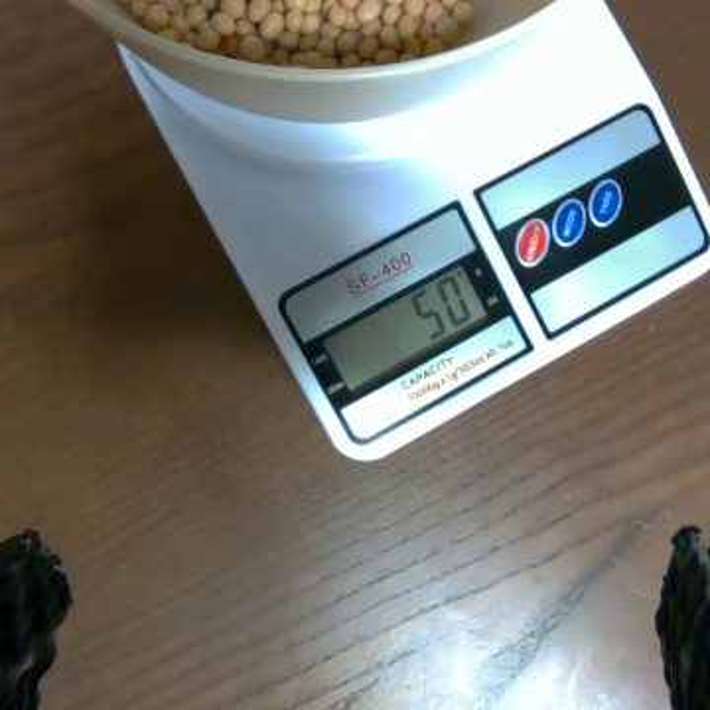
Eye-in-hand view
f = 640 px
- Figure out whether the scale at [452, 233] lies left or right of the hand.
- right
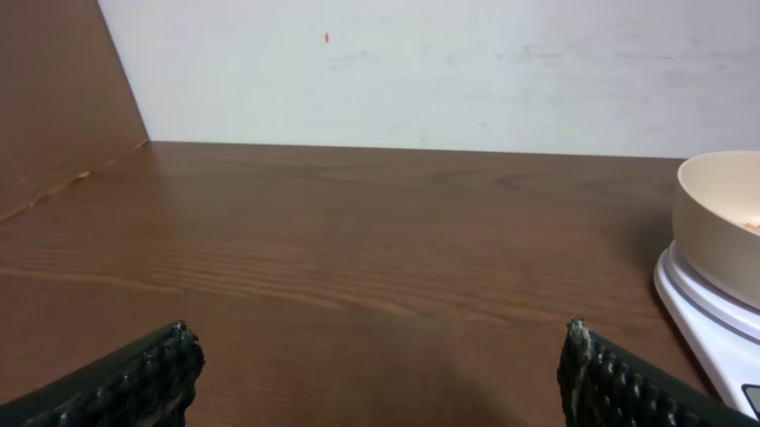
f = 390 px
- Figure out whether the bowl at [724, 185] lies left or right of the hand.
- right
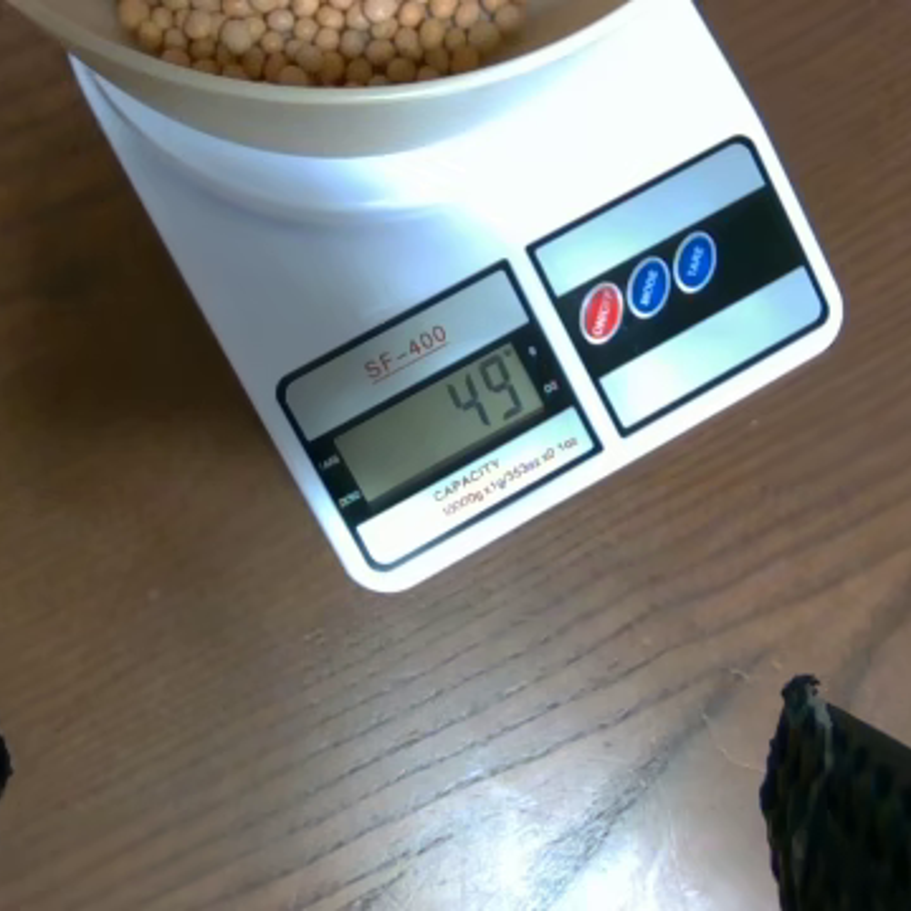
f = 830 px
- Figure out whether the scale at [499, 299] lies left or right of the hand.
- right
